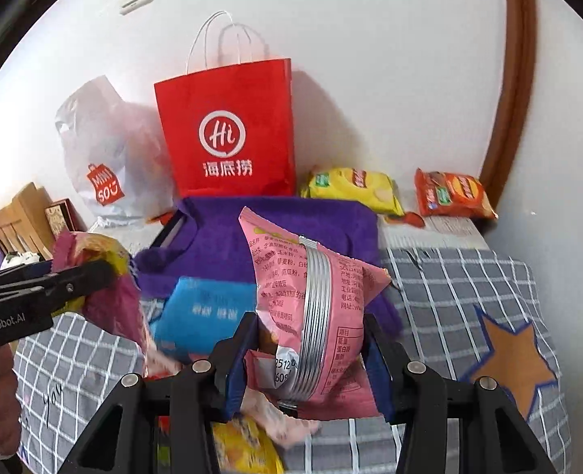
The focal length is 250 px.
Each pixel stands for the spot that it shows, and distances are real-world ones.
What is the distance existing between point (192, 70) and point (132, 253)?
368mm

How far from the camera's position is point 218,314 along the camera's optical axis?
0.748ft

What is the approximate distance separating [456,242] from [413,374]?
0.409m

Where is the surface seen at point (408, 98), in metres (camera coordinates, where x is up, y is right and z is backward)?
(0.284, 0.226, -0.406)

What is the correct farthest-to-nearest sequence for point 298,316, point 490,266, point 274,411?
point 490,266 → point 274,411 → point 298,316

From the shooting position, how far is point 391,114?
43.4 cm

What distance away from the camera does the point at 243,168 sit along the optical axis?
0.420m

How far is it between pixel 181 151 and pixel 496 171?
2.210ft

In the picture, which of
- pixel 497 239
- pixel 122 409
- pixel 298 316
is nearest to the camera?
pixel 122 409

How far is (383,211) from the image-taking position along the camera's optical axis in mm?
438

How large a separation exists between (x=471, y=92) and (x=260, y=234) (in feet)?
1.839

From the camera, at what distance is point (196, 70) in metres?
0.390

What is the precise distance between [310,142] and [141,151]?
0.340 m

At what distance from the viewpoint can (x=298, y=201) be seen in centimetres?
42.9

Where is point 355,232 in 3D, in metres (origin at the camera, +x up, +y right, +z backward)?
(0.007, 0.098, -0.375)

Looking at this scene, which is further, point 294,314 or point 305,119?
point 305,119

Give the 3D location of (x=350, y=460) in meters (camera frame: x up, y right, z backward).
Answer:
(-0.199, 0.049, -0.152)

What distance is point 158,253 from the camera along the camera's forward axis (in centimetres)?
35.3

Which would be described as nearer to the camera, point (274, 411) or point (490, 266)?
point (274, 411)

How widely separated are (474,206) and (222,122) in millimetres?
512

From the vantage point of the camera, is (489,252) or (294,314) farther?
(489,252)

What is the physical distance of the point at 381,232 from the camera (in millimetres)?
402

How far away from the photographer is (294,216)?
0.433 m
